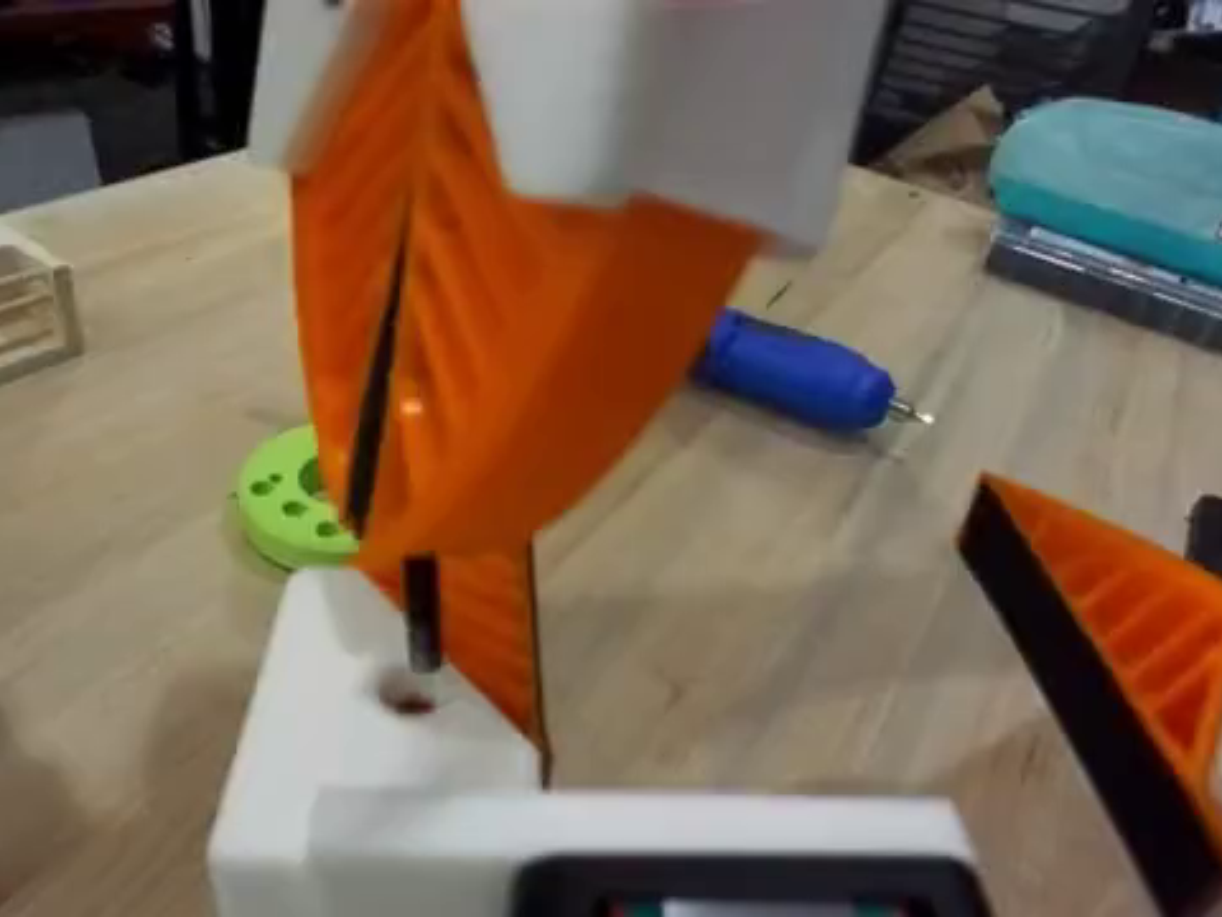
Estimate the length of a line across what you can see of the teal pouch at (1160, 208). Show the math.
True size ≈ 12.3 cm
Edge pixels: (1144, 259), (1189, 118)
Size in the image = √((1189 − 1144)² + (259 − 118)²) = 148 px
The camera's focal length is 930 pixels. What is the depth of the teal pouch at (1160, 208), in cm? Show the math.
Depth = focal length × true size ÷ size in the image = 930 × 12.3 ÷ 148 = 77.3 cm
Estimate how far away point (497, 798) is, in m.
0.105
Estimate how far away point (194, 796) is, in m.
0.302
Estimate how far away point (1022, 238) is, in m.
0.742
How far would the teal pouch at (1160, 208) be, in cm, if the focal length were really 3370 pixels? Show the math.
Depth = focal length × true size ÷ size in the image = 3370 × 12.3 ÷ 148 = 280.1 cm
